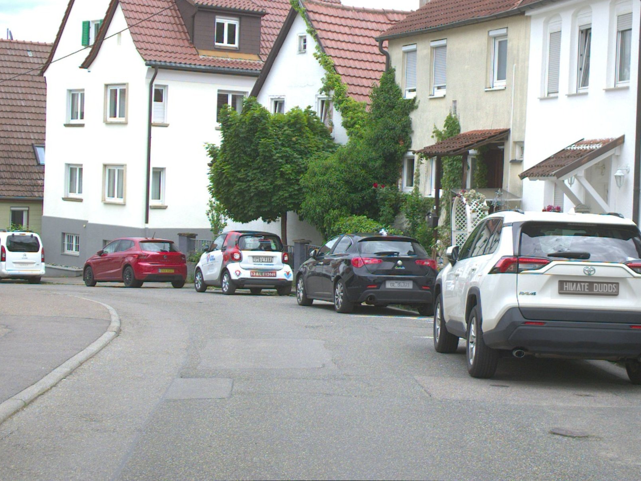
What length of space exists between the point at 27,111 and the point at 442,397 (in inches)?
1983

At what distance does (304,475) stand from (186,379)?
4945 mm

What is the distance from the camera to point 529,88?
29376 millimetres

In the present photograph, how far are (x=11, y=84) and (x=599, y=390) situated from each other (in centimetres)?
5044

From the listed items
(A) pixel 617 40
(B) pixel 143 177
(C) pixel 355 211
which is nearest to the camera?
(A) pixel 617 40

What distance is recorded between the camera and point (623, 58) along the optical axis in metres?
24.9

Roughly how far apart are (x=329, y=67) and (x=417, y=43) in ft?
20.4

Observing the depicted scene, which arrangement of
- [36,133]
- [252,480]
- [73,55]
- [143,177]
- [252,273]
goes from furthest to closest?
[36,133] → [73,55] → [143,177] → [252,273] → [252,480]

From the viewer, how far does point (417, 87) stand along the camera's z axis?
115 feet

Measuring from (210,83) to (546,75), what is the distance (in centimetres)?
2193

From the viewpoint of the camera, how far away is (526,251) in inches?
508

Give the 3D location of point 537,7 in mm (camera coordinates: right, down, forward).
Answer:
(4492, -4769, 28334)

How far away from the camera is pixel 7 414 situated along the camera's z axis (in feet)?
32.8

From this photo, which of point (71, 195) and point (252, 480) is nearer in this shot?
point (252, 480)

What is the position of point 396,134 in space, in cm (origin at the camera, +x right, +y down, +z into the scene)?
(192, -266, 3484)

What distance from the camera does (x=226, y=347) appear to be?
16.0m

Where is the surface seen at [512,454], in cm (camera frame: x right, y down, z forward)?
(127, 140, 904)

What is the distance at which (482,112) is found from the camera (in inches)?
1233

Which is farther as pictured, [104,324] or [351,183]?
[351,183]

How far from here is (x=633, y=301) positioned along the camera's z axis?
12634 mm

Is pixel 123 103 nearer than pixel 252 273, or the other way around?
pixel 252 273

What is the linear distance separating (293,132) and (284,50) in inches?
189

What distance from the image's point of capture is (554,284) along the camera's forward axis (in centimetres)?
1263
